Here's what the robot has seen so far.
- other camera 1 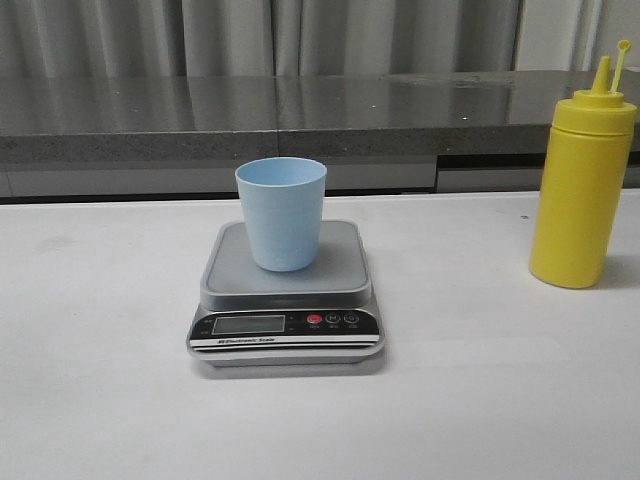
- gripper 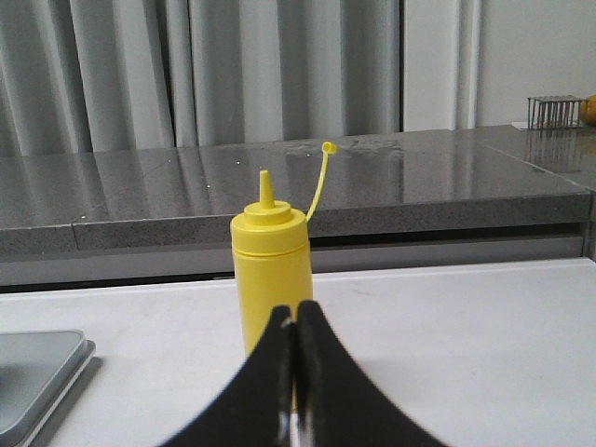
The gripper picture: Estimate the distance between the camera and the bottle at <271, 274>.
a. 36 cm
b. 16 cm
a.
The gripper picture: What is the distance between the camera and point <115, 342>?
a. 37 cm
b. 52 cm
b.
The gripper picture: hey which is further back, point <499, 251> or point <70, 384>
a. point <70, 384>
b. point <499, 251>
b.
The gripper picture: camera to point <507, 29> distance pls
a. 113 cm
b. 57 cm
a.
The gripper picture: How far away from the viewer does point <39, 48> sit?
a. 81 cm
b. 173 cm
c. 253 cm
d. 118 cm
d.
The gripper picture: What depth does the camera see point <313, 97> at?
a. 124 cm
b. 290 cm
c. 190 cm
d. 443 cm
a.
